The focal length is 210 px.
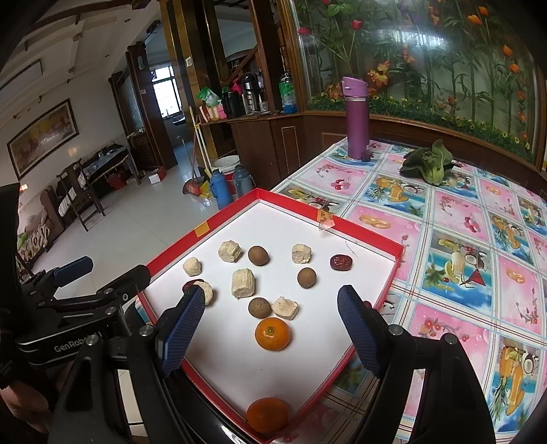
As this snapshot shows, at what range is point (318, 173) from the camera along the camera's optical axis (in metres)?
0.452

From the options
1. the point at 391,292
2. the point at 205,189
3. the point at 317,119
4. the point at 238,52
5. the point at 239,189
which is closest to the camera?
the point at 391,292

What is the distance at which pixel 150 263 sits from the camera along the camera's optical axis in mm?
258

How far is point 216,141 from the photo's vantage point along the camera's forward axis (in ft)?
6.395

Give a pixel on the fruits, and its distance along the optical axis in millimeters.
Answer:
[243,282], 220 millimeters

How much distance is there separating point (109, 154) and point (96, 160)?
25.3 centimetres

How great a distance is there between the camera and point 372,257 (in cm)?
25.1

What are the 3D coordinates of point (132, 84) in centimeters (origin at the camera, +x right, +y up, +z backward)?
(-228.3, 242.7, -225.7)

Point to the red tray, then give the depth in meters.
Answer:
(362, 236), 0.261 meters

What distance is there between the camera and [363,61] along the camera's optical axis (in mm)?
875

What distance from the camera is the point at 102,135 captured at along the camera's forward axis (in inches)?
119.12

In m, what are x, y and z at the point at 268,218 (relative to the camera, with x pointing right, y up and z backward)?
(-0.005, 0.021, -0.339)

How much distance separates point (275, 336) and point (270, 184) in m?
1.629

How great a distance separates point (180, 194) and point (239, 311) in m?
2.380

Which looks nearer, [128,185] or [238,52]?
[128,185]

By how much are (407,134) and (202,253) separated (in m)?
1.264

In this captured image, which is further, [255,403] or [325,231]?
[325,231]

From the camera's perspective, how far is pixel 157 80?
11.814 ft

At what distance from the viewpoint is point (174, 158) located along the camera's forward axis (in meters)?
3.253
